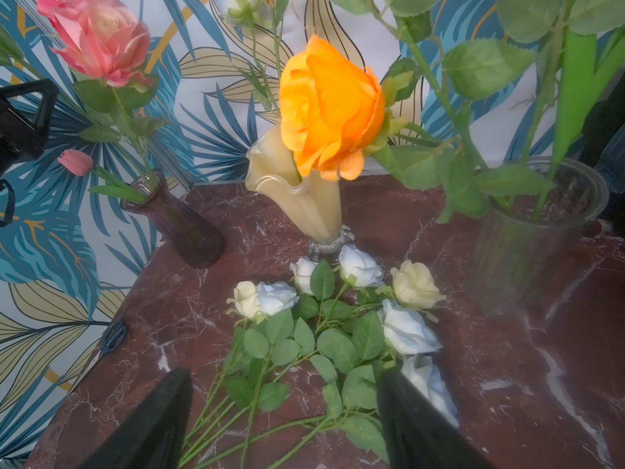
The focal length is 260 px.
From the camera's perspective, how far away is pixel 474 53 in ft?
0.581

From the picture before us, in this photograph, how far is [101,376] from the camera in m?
0.516

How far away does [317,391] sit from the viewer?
0.397 m

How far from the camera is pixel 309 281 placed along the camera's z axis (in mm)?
447

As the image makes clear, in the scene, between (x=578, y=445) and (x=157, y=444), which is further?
(x=578, y=445)

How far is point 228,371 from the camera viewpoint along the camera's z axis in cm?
44.4

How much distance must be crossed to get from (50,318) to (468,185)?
2.636 feet

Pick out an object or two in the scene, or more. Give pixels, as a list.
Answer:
- clear glass vase [534,227]

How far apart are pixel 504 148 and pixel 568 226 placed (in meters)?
0.352

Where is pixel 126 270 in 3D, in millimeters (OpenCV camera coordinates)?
(-527, 94, 687)

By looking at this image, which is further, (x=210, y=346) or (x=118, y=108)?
(x=210, y=346)

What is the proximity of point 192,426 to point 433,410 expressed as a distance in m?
0.479

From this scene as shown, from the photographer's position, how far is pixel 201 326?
1.685 feet

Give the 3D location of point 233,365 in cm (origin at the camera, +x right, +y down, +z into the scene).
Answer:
(-14.1, 21.2, 44.8)

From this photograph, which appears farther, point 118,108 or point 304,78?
point 118,108

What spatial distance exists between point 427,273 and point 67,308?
766 mm

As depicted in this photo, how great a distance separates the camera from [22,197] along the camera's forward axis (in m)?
0.477

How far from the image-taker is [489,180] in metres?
0.216
